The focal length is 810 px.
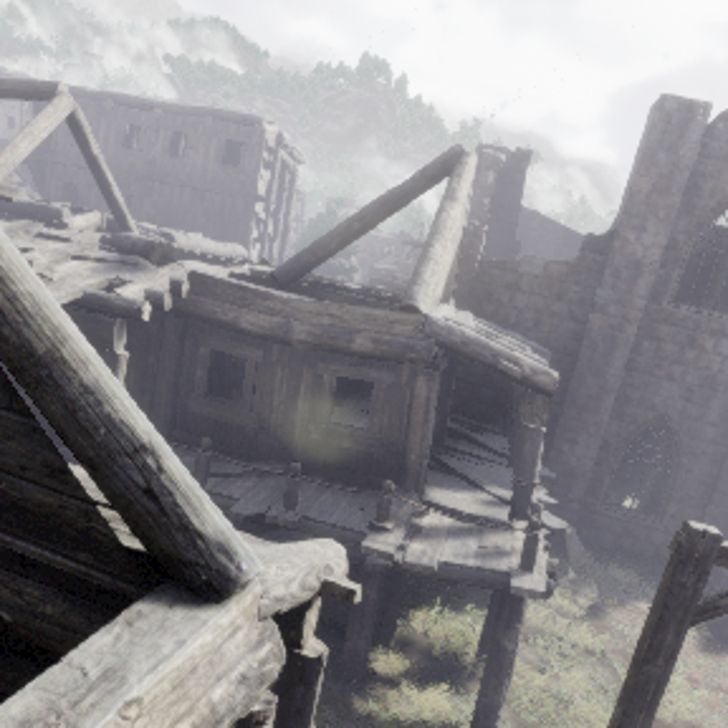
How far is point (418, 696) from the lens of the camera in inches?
497

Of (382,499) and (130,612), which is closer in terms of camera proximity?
(130,612)

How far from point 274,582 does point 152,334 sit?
11.2 metres

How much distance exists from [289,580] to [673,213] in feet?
70.5

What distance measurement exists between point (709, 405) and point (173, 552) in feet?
75.4

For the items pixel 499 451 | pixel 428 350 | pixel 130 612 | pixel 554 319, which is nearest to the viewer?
pixel 130 612

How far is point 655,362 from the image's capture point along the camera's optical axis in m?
24.4

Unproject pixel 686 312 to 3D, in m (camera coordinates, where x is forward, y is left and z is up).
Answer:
(24.30, -8.82, 1.18)

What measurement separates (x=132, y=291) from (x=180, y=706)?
413 inches

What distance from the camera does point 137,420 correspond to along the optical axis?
4.13 m

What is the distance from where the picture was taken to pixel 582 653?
16178mm

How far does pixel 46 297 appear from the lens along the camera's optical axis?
4282 millimetres

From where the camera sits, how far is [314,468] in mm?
14721

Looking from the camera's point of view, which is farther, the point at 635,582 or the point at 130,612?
the point at 635,582

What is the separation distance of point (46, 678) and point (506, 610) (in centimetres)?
997

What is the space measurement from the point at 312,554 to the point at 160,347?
10207 millimetres

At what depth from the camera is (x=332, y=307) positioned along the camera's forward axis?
14615 millimetres

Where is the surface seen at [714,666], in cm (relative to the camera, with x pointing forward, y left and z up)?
(1641, -710, -620)

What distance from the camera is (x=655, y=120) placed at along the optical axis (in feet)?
78.4

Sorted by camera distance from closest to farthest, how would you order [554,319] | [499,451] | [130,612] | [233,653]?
[130,612], [233,653], [499,451], [554,319]

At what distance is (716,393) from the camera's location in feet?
79.6

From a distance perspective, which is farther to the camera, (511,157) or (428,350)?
(511,157)

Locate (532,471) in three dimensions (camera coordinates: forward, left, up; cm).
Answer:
(1424, -286, -193)
